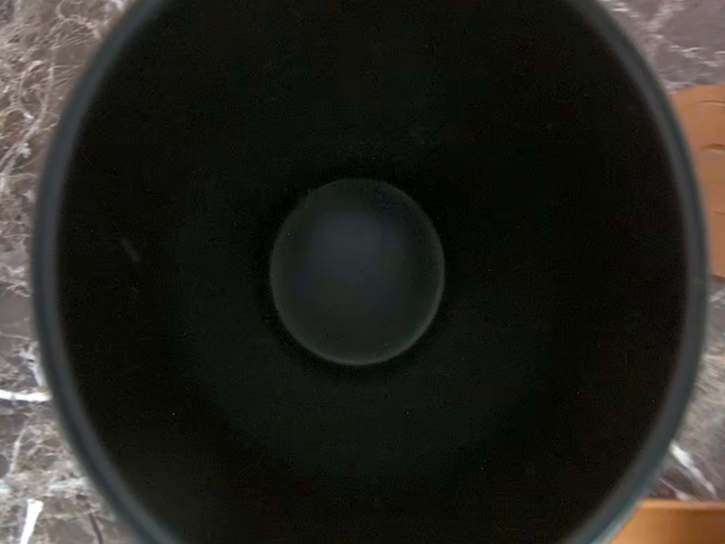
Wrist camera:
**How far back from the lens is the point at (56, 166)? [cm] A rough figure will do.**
6

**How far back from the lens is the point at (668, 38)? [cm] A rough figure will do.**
27

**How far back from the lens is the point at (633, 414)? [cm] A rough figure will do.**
7

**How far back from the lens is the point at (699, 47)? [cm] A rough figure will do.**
28

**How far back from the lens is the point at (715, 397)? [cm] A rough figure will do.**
25

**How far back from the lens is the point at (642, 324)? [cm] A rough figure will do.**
7

